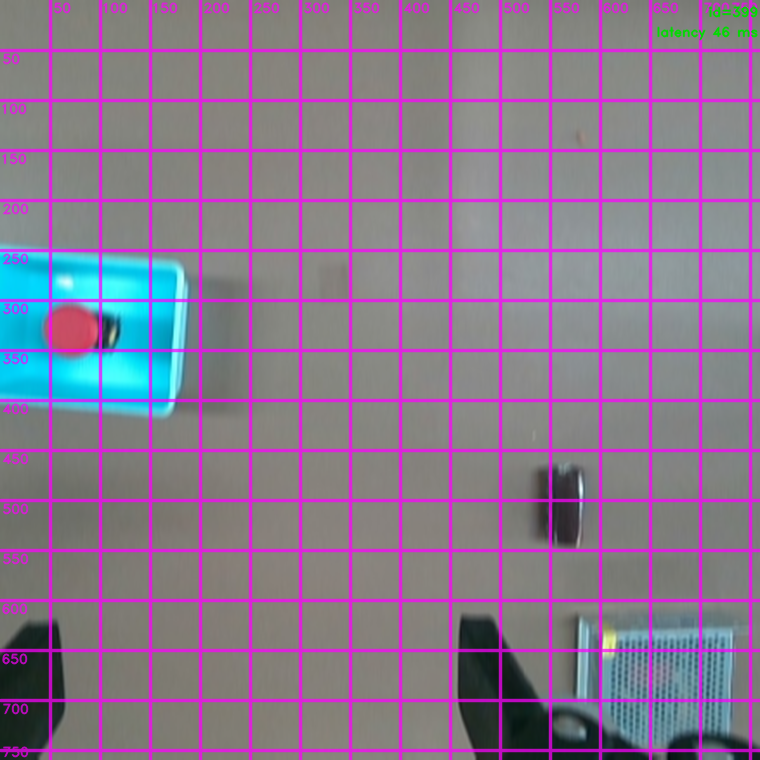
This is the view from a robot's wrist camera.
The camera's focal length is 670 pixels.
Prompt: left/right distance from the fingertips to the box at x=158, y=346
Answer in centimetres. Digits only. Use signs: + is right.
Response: -11.2

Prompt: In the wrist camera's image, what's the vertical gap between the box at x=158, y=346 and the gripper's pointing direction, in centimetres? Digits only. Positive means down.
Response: -5.8

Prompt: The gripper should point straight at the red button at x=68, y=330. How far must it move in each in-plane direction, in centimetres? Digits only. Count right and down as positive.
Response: [-15.6, -7.1]

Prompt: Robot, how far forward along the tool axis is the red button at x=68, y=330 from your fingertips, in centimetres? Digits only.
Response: 31.0

